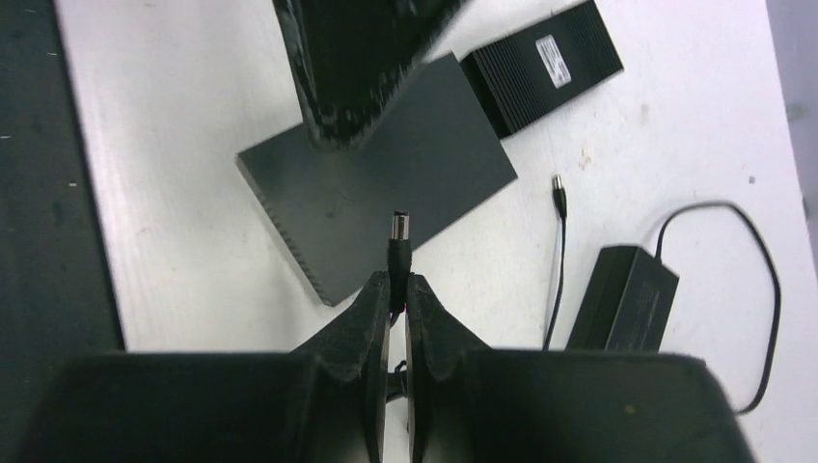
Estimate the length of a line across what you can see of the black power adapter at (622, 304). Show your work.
Real size ≈ 6.5 cm
Edges: (587, 292), (667, 320)
Apparent size = √((667 - 587)² + (320 - 292)²) = 85 px
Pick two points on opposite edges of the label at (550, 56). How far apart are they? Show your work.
Real size ≈ 3.9 cm
Edges: (542, 37), (564, 84)
Apparent size = √((564 - 542)² + (84 - 37)²) = 52 px
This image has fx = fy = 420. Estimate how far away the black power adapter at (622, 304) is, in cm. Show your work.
Distance = focal length × real size / apparent size = 420 × 6.5 / 85 = 32.1 cm
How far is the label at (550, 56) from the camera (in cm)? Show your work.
Distance = focal length × real size / apparent size = 420 × 3.9 / 52 = 31.5 cm
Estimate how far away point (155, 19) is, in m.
0.233
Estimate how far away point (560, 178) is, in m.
0.347
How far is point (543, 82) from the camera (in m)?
0.313
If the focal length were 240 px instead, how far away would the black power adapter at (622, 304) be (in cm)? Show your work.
Distance = focal length × real size / apparent size = 240 × 6.5 / 85 = 18.4 cm
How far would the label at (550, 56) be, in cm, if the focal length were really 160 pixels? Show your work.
Distance = focal length × real size / apparent size = 160 × 3.9 / 52 = 12.0 cm
